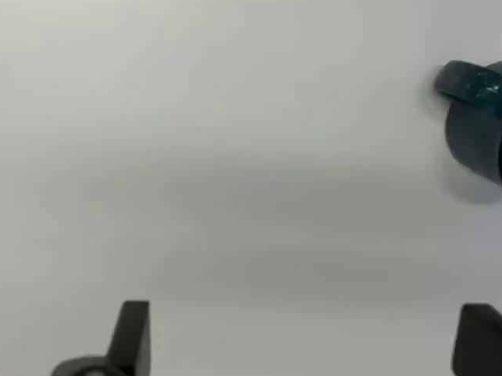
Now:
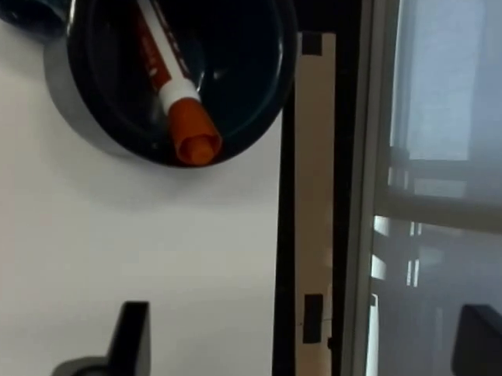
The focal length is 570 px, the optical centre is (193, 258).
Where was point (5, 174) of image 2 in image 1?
[406, 178]
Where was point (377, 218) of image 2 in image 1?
out of view
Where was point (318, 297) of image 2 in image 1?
out of view
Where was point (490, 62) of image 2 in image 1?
out of view
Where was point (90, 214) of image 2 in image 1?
[446, 206]
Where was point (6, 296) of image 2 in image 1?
[385, 247]
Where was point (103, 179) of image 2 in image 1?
[460, 186]
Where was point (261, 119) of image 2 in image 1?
out of view
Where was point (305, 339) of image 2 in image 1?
hidden
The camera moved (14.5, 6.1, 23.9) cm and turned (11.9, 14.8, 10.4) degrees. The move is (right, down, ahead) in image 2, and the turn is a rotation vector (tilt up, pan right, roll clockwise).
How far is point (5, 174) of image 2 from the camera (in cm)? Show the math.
In image 1: (406, 178)
Lens distortion: small
With the camera's turn undone = (406, 178) rotated by (-11.9, -14.8, -10.4) degrees = (243, 276)
Shift in x = 243 - 5 = 238 px
Pixels from centre = 243 - 193 = 50 px
Depth = (focal length * move right - pixels from centre * move ahead) / shift = (570 * 14.5 - 50 * 23.9) / 238 = (8265 - 1195) / 238 = 7070 / 238 = 29.7 cm
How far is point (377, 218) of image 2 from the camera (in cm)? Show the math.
In image 1: out of view, so can't triangulate
Depth by eye: about 125.3 cm
